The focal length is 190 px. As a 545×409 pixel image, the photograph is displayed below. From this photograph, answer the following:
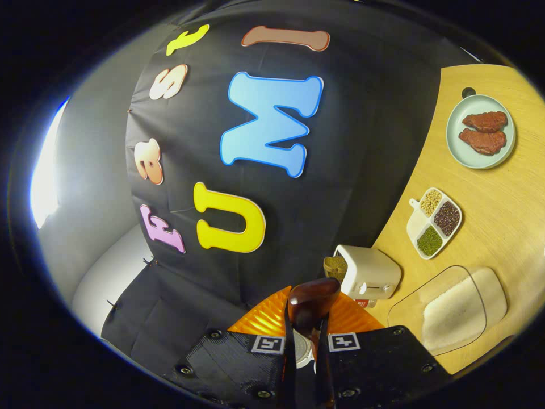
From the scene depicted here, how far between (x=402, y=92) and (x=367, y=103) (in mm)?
128

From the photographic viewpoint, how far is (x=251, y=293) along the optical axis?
0.80m

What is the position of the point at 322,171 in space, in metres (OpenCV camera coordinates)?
(0.145, -0.110, 0.510)

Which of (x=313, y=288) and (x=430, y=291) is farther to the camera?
(x=430, y=291)

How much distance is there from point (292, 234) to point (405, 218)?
0.39m

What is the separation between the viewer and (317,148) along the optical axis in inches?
19.00

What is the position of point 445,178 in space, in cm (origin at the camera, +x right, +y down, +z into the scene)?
(38.0, -7.3, 26.5)

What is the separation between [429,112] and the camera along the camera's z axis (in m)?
0.32

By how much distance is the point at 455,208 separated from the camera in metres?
0.22

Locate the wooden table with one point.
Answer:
[514,193]

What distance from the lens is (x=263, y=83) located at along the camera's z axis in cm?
42.9

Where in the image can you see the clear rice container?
[451, 313]

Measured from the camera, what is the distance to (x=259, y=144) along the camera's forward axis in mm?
523

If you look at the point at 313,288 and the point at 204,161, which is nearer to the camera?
the point at 313,288

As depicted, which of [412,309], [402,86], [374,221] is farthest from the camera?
[374,221]

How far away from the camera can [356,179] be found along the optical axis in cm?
49.1

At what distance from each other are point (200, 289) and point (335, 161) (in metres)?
0.96

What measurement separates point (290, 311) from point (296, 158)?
0.48 metres

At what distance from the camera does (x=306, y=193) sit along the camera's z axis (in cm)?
55.7
